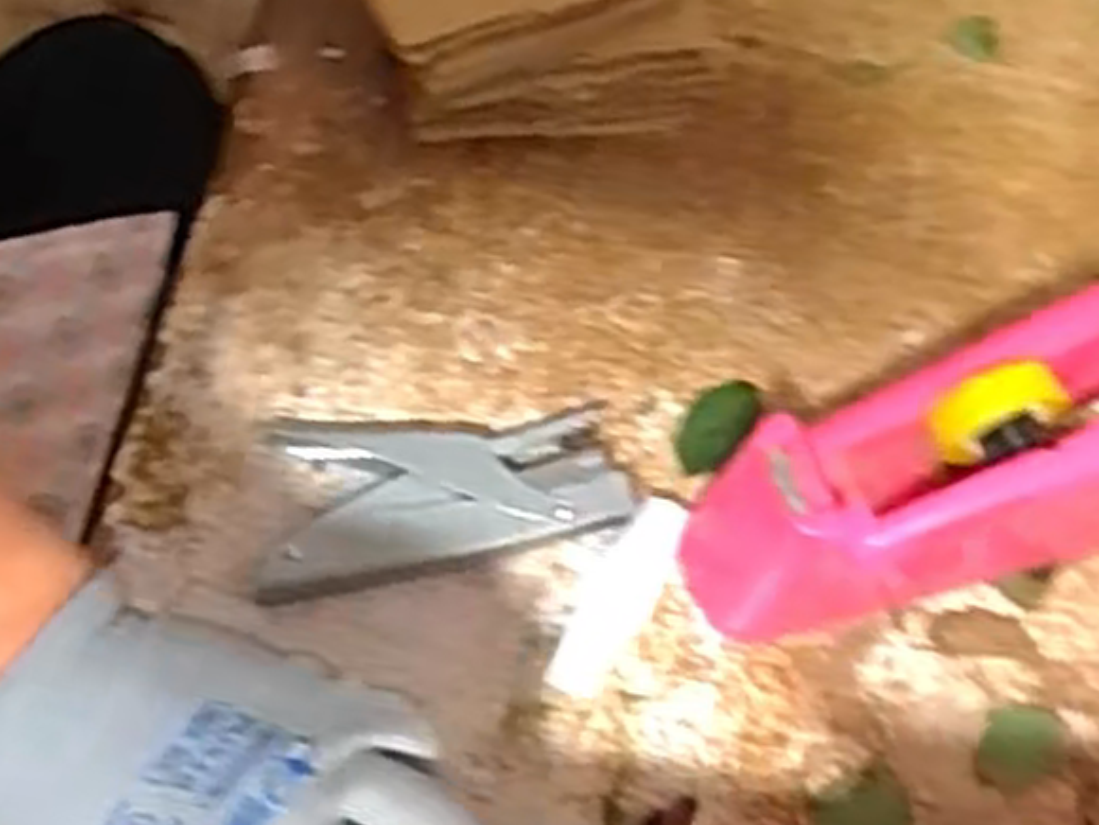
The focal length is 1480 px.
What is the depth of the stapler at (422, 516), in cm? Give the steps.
Opposite edges: (296, 528), (635, 511)
Actual size ~ 14.0 cm
Apparent size = sqrt((635 - 296)**2 + (528 - 511)**2) = 339 px
Depth = focal length * actual size / apparent size = 1480 * 14.0 / 339 = 61.1 cm
